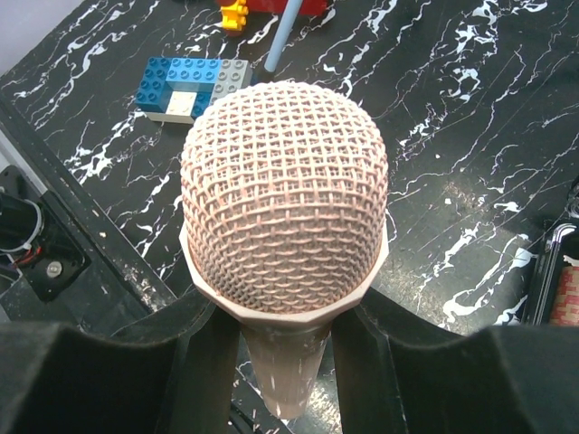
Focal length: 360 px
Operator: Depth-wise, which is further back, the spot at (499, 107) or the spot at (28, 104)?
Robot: In this photo, of the spot at (499, 107) and the spot at (28, 104), the more distant one is the spot at (28, 104).
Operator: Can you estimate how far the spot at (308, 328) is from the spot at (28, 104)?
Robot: Straight-line distance, the spot at (28, 104) to the spot at (308, 328): 59.2 cm.
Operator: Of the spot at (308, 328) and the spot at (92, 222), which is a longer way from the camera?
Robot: Between the spot at (92, 222) and the spot at (308, 328), the one that lies farther from the camera is the spot at (92, 222).
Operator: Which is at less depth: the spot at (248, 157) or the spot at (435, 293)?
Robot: Comparing how far the spot at (248, 157) and the spot at (435, 293) are from the camera, the nearer is the spot at (248, 157).
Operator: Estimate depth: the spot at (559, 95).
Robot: From the lens, the spot at (559, 95) is about 35.0 cm away.
